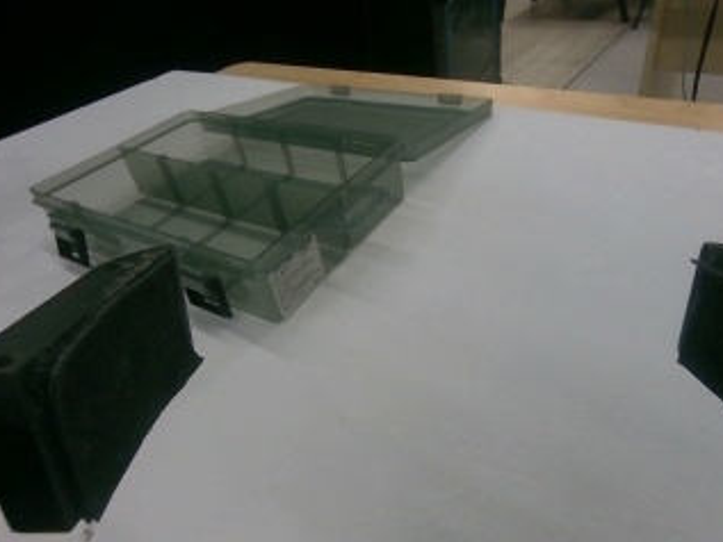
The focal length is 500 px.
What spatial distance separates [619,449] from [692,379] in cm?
4.5

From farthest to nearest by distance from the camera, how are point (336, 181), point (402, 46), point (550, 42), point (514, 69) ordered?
1. point (550, 42)
2. point (514, 69)
3. point (402, 46)
4. point (336, 181)

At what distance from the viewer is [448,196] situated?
0.316 m

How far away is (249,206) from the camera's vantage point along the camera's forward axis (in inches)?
12.29

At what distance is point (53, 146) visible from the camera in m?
0.499

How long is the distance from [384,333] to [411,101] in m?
0.275

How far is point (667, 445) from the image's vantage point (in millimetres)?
164

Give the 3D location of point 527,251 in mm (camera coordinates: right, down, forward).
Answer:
(89, -10, 259)

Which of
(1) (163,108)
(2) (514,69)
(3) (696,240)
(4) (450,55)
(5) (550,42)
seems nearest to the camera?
(3) (696,240)

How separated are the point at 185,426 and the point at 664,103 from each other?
439 millimetres

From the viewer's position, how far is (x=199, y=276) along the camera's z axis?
0.789 ft

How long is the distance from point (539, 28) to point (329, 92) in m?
3.109

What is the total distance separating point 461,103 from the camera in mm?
413

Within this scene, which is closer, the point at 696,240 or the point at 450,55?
the point at 696,240

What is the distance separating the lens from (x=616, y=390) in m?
0.184

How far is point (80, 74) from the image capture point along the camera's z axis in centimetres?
77.8

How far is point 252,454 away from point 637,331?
16.7cm

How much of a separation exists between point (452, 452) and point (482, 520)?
26 millimetres

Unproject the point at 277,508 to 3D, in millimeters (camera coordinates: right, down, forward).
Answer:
(-29, 83, 175)

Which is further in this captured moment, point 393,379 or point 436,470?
point 393,379

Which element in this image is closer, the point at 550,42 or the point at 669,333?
the point at 669,333

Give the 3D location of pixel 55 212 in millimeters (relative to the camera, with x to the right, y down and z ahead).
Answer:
(-179, -34, 303)

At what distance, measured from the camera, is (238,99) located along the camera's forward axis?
53.8 cm
